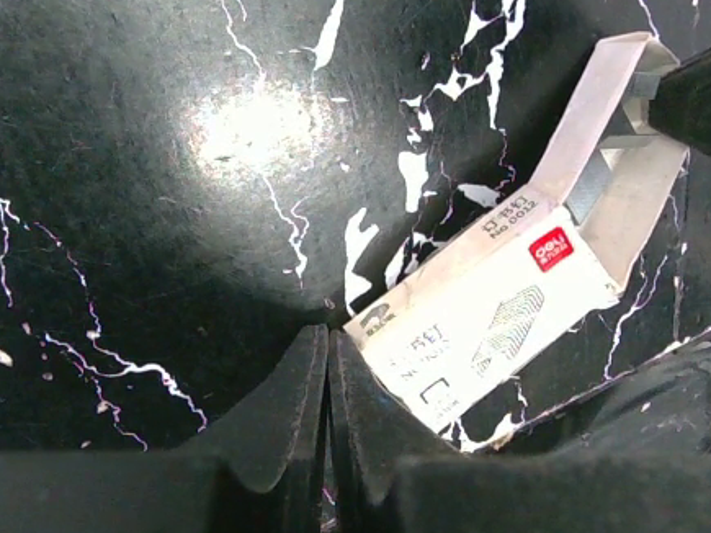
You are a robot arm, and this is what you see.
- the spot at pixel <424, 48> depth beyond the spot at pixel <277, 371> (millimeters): 22
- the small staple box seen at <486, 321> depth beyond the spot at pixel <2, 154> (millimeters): 33
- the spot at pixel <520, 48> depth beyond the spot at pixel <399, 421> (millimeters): 55
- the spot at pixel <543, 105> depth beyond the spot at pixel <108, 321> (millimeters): 27
